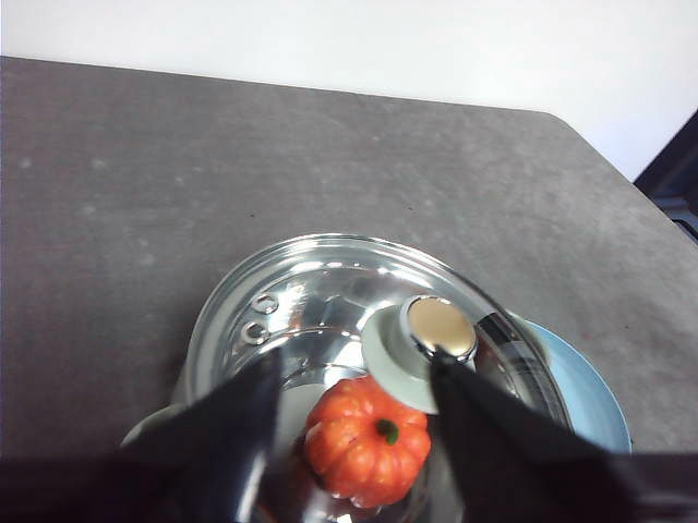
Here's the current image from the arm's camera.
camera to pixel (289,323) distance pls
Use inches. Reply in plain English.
Along the camera's viewing axis, pixel (289,323) is 13.8 inches out.

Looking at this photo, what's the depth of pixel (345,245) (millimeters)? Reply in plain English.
From where the picture was taken, pixel (345,245) is about 357 millimeters away.

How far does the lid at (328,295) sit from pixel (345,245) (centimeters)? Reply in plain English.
The vector from pixel (345,245) to the lid at (328,295) has a length of 3.9 centimeters.

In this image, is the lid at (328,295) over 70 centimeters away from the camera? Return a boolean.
false

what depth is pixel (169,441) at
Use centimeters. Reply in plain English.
The z-distance from the camera to pixel (169,441) is 8.2 centimeters.

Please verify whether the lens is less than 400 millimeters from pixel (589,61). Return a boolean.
false

